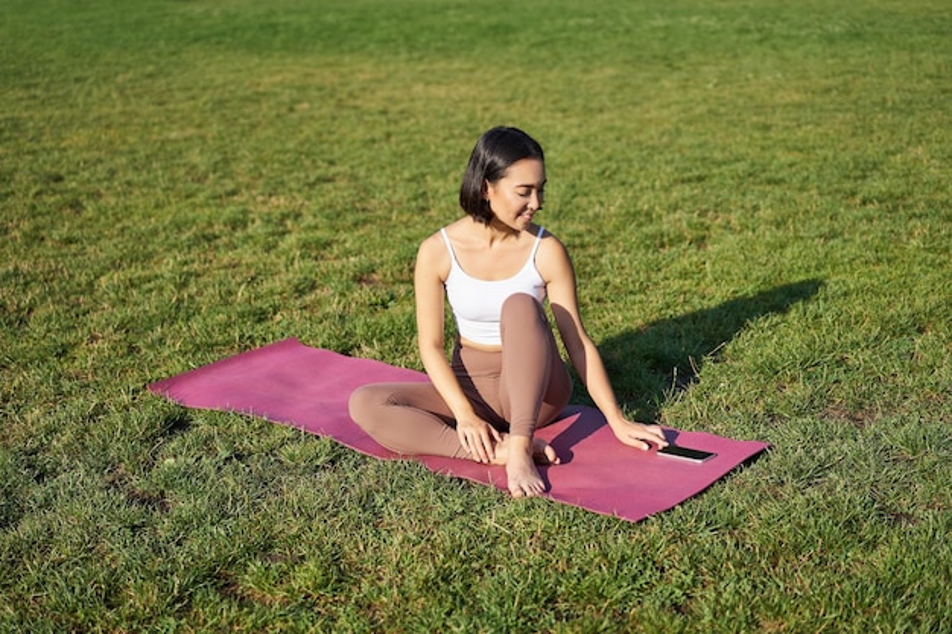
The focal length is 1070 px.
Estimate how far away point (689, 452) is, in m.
4.430
